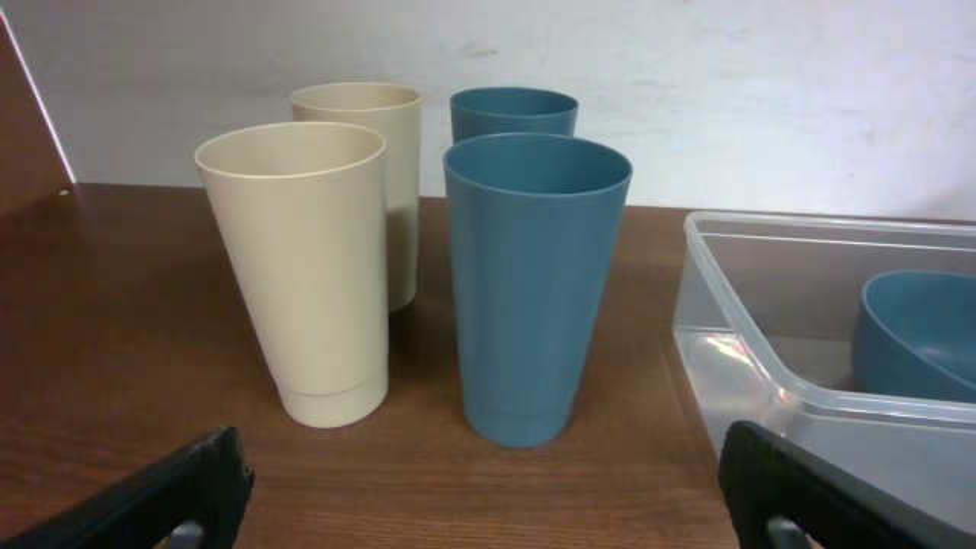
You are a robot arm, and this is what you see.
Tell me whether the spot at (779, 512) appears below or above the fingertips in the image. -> Below.
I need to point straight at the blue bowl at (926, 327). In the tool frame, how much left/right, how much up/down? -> 31.9 centimetres right, 11.9 centimetres down.
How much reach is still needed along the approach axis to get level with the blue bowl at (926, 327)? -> 23.5 centimetres.
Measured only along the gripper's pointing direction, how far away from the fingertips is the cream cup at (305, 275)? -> 14.5 centimetres.
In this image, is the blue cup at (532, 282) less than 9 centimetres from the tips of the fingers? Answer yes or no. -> No.
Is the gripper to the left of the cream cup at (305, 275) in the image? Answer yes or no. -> No.
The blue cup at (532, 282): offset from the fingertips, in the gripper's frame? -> 2.0 centimetres right, 3.0 centimetres down, 13.1 centimetres forward.
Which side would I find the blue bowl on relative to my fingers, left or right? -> Right.
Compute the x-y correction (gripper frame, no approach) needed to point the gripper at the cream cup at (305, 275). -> 8.9 centimetres left, 3.4 centimetres down.
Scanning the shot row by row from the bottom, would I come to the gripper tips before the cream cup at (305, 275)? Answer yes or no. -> Yes.
